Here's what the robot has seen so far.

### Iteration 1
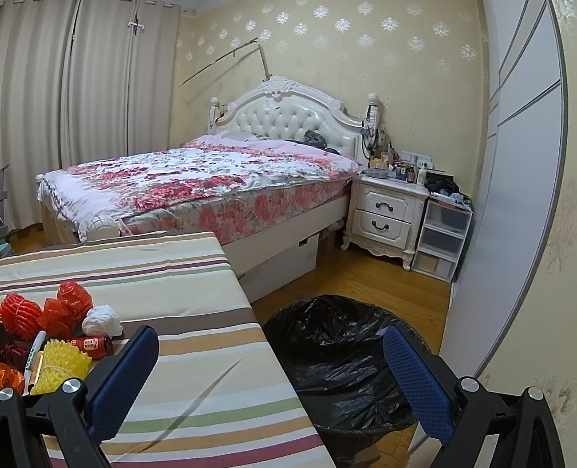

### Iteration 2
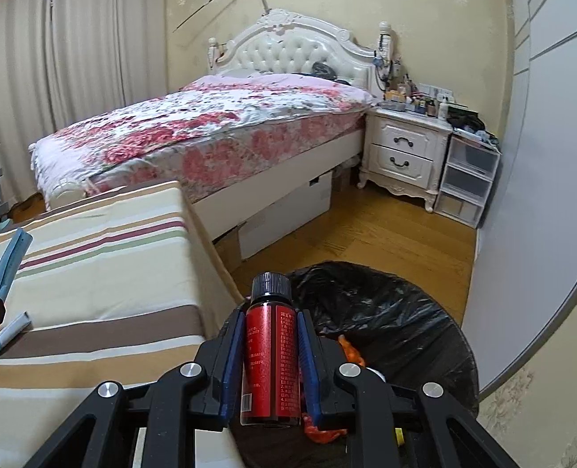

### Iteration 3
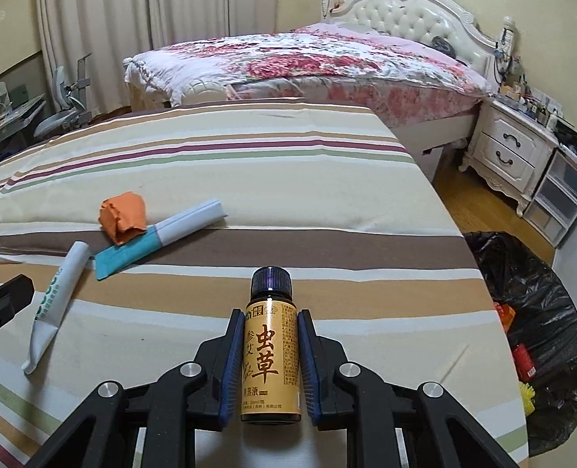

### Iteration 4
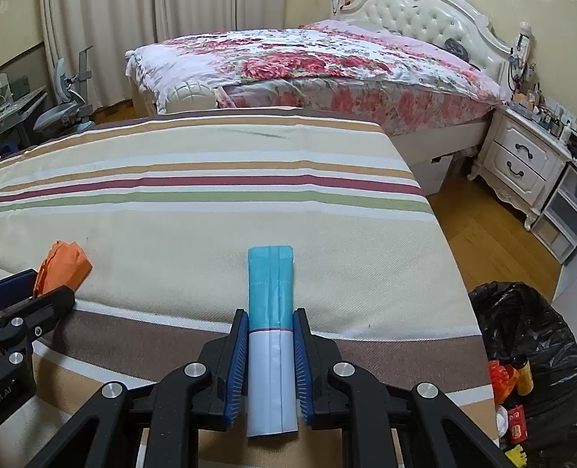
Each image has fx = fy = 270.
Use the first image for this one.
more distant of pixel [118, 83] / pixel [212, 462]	Pixel [118, 83].
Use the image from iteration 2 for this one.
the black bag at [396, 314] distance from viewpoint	1.0 feet.
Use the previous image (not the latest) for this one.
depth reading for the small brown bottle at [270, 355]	0.3 feet.
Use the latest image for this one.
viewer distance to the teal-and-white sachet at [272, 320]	0.4 feet.
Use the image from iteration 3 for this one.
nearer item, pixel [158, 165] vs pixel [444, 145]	Pixel [158, 165].
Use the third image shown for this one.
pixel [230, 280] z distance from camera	0.5 feet.
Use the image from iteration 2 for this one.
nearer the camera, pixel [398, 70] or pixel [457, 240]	Pixel [457, 240].
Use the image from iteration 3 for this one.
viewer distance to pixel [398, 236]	0.6 feet.
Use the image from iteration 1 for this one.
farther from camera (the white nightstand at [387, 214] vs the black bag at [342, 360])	The white nightstand.
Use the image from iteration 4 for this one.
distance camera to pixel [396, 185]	0.7 feet.
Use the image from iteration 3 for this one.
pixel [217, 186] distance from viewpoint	0.7 feet.
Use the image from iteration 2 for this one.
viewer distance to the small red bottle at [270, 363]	0.3 feet.
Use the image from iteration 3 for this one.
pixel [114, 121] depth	1.1 feet.
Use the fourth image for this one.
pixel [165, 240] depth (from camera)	0.5 feet.
